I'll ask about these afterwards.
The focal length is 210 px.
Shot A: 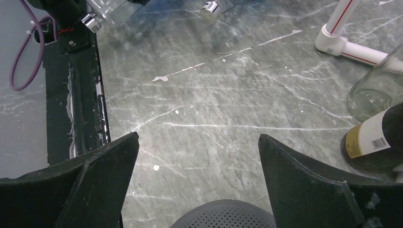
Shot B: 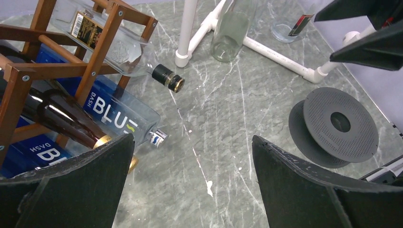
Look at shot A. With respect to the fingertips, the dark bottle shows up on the right side of the frame.
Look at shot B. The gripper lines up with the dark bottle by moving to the left.
